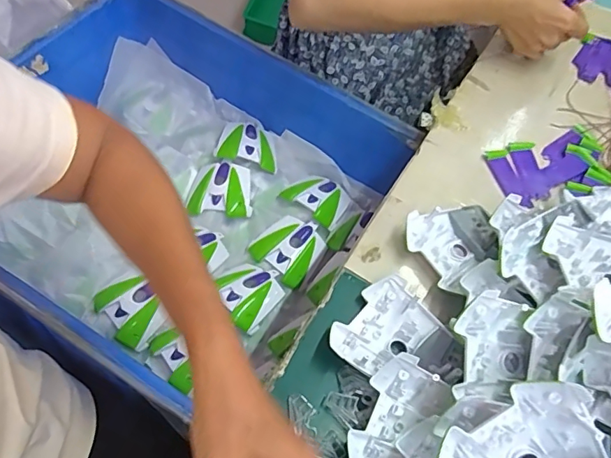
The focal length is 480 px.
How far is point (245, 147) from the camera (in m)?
0.742
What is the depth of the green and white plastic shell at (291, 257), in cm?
69.3
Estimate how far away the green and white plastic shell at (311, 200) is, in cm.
73.1
